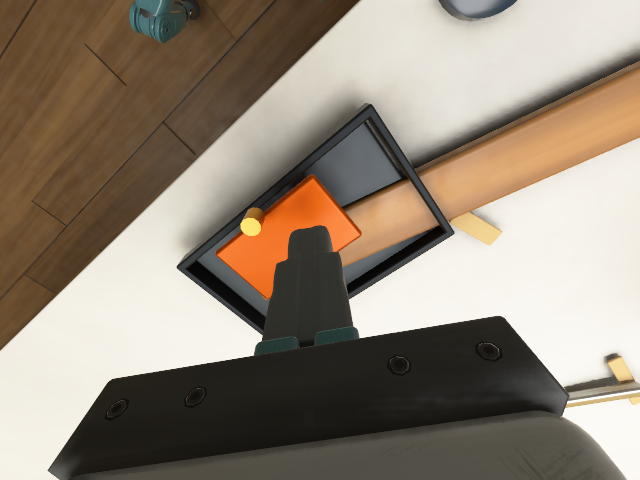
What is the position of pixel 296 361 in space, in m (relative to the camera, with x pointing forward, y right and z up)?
(0.063, -0.005, -0.027)

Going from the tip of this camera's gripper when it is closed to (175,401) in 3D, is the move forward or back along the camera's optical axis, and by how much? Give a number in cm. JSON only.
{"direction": "back", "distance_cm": 9.3}

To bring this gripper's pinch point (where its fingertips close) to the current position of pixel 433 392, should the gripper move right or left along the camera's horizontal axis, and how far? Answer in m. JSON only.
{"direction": "right", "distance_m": 0.024}

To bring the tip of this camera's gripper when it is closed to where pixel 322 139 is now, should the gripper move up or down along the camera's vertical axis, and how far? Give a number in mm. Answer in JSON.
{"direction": "up", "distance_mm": 78}

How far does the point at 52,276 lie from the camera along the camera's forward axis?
115.0 centimetres

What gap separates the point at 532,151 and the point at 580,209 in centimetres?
10.0

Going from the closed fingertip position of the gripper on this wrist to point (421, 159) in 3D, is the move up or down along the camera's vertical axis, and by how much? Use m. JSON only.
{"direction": "up", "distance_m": 0.070}

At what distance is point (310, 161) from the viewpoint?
0.20 meters

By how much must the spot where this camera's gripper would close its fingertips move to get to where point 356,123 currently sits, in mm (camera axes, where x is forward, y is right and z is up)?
(32, 27, 81)

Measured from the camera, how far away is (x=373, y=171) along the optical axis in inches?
8.41

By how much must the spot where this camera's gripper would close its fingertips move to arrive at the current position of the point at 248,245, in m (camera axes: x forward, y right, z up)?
(0.041, -0.045, 0.002)

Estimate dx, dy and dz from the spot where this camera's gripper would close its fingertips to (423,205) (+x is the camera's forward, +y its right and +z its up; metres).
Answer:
(0.068, 0.084, 0.032)

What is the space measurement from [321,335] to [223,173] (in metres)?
0.19

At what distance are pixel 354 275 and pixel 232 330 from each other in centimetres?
15.4

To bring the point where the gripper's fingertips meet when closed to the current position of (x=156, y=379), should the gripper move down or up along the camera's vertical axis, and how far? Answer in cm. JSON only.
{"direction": "down", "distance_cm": 2.7}

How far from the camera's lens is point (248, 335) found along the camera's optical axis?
1.038ft

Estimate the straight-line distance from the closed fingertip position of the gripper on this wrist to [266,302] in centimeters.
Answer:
13.7

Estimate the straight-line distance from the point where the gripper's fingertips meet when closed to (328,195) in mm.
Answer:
43

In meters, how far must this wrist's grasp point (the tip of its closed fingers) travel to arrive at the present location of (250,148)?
0.12

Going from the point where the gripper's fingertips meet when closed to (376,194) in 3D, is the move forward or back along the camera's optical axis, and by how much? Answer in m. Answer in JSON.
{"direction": "forward", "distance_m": 0.064}
